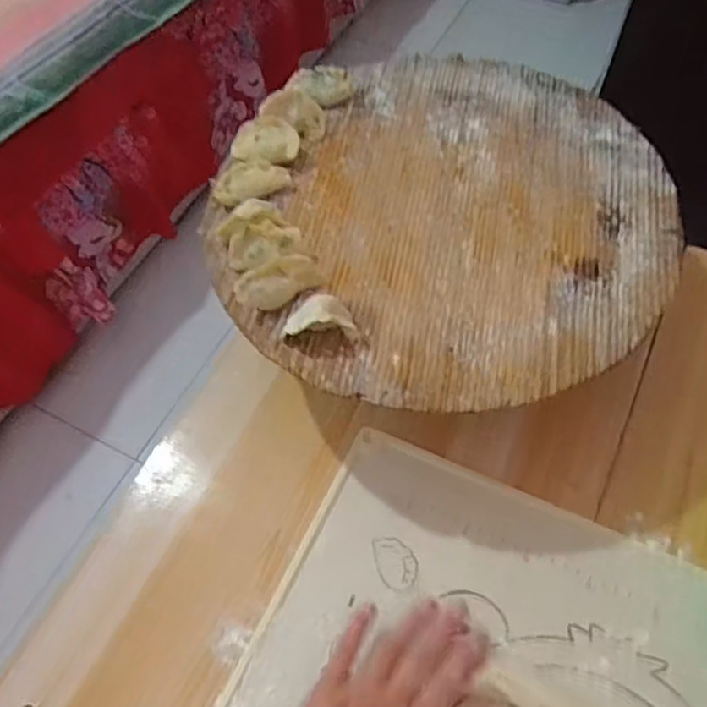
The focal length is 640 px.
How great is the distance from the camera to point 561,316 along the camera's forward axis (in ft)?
1.46

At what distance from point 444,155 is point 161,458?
345 millimetres

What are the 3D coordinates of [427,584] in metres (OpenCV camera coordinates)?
(0.055, 0.173, 0.482)

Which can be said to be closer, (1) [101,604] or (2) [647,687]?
(2) [647,687]

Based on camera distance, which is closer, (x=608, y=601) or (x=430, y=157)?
(x=608, y=601)

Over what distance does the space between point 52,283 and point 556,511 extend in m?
0.92

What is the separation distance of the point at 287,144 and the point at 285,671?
402 millimetres

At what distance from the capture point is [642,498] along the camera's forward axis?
0.51 meters

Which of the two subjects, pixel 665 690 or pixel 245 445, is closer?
pixel 665 690

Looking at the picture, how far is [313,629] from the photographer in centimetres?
46.7

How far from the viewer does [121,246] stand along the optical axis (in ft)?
3.91

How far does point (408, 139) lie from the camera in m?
0.55

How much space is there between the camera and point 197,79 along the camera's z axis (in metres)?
1.19

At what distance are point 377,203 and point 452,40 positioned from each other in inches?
55.90

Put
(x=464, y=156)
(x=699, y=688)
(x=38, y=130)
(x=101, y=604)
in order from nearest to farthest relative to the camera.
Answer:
(x=699, y=688) < (x=101, y=604) < (x=464, y=156) < (x=38, y=130)

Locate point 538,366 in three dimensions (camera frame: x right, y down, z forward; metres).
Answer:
(0.123, 0.009, 0.427)

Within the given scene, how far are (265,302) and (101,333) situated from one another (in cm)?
85.0

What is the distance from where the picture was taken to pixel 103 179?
1085mm

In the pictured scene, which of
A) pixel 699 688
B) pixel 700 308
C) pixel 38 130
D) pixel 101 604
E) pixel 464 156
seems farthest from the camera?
pixel 38 130

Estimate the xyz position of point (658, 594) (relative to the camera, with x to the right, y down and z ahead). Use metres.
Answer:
(0.222, 0.176, 0.468)

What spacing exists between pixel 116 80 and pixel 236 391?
0.72m

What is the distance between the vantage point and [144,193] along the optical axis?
1173mm

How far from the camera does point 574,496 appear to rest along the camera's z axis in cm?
50.8
